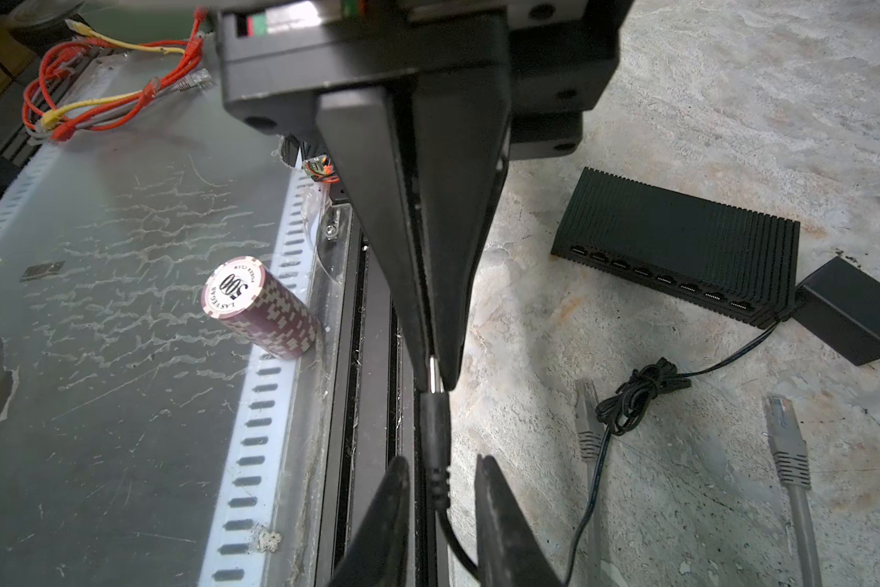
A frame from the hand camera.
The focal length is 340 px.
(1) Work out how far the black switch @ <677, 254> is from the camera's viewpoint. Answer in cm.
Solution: Roughly 22.4 cm.
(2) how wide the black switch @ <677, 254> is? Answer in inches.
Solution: About 2.7 in across.
